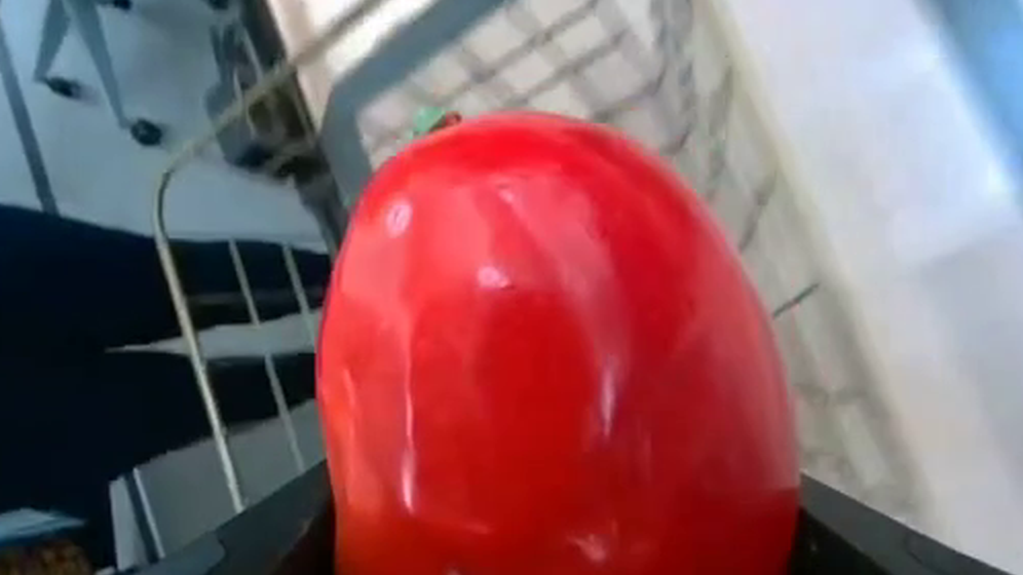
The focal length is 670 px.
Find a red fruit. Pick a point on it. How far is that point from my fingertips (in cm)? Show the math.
Where the fingertips would meet: at (528, 478), depth ≈ 10.9 cm
Red fruit: at (555, 403), depth ≈ 6.4 cm
Ahead = object depth − fingertip depth = 6.4 − 10.9 = -4.5 cm
Right of the fingertips ≈ -0.2 cm
Down from the fingertips ≈ -1.5 cm
Total distance = √(ahead² + right² + down²) = √((-4.5)² + (-0.2)² + (-1.5)²) = 4.7 cm
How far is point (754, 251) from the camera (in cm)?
27.0
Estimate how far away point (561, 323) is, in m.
0.064
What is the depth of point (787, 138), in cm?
26.2
